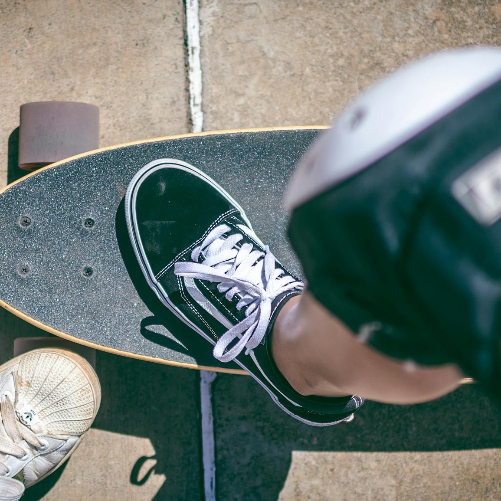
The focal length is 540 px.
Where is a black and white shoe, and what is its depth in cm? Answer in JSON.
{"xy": [217, 276], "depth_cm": 47.0}
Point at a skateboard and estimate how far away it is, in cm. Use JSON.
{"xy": [91, 243], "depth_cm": 51.5}
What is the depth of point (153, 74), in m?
0.563
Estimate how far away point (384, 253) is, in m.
0.242
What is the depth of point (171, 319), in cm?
51.9
